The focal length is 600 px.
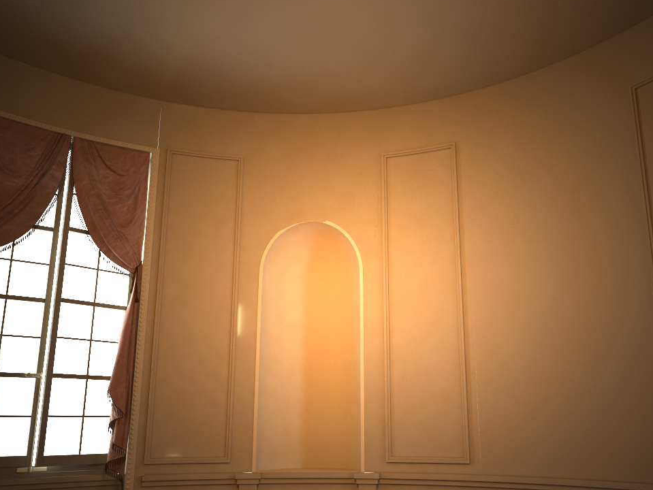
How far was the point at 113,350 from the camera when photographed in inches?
209

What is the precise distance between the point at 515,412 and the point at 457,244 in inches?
58.8

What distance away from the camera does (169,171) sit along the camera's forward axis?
569 cm

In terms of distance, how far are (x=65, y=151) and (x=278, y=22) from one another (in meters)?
2.17

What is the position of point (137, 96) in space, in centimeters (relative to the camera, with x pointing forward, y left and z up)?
(579, 175, 137)

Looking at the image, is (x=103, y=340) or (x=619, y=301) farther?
(x=103, y=340)

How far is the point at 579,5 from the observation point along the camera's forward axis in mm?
4438

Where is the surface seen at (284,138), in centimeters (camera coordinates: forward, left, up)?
(598, 40, 103)

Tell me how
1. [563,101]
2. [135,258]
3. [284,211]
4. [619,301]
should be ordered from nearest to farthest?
[619,301] → [563,101] → [135,258] → [284,211]

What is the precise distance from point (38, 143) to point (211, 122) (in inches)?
59.8

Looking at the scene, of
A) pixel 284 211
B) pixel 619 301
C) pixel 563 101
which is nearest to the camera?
pixel 619 301

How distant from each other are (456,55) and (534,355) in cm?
255

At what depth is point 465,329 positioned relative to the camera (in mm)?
5035

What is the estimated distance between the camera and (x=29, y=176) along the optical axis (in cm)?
510

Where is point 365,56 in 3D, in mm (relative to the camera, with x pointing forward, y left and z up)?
(5122, -332, 1567)

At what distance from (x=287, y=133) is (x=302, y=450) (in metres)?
3.04

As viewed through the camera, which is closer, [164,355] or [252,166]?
[164,355]

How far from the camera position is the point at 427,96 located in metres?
5.69

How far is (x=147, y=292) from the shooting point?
5.34 metres

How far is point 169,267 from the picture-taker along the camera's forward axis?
5.46 meters

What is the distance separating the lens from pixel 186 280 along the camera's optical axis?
5.47 m

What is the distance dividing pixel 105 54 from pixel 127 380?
8.86ft

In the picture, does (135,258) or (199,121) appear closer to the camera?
(135,258)
